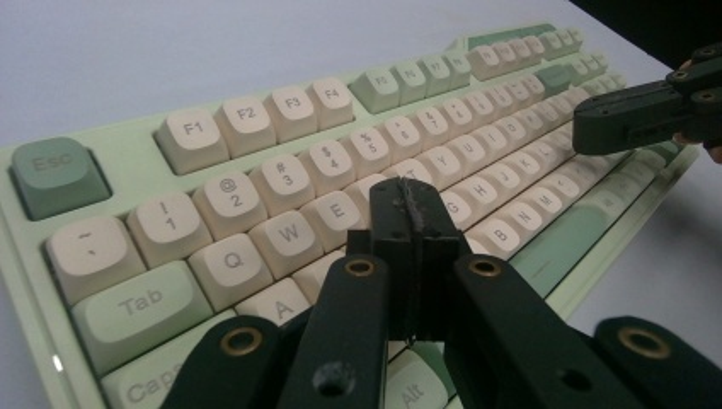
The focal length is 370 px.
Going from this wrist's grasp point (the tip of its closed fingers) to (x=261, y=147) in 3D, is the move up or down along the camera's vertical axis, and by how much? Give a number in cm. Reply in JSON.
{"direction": "up", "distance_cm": 2.3}

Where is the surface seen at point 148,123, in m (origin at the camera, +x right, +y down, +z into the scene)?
(-0.072, -0.027, 0.124)

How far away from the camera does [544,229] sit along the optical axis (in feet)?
0.530

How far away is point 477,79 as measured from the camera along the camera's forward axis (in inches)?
8.33

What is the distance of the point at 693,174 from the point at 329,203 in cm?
30.6

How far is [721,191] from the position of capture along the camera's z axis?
0.275 meters

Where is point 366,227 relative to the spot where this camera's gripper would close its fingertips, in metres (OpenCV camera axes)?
(-0.008, 0.006, 0.014)

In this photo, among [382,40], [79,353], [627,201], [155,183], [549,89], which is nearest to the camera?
[79,353]

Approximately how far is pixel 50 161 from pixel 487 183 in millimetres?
148

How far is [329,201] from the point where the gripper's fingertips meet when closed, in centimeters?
2.4

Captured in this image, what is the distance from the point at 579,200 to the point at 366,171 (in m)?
0.111

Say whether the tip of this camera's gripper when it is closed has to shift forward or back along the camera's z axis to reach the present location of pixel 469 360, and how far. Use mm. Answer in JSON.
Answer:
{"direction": "back", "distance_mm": 43}

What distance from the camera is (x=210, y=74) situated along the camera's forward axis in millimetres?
194

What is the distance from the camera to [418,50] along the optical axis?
10.80 inches

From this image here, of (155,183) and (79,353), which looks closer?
(79,353)

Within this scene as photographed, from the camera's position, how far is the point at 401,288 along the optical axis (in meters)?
0.076

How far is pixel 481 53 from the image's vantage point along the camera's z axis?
0.209m

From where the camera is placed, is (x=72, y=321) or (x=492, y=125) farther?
(x=492, y=125)

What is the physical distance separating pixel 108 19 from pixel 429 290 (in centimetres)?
22.4

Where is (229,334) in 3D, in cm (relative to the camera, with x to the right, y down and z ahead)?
(-2.1, 2.1, 5.8)

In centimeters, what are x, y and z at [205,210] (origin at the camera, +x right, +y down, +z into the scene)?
(-4.6, 0.2, 10.9)

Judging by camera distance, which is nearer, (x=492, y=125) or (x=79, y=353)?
(x=79, y=353)

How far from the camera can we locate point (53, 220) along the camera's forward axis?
98mm

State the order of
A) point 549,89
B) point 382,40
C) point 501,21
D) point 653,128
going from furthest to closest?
point 501,21
point 382,40
point 549,89
point 653,128

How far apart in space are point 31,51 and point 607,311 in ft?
0.963

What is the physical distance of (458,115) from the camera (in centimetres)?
17.3

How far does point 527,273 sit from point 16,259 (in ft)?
0.503
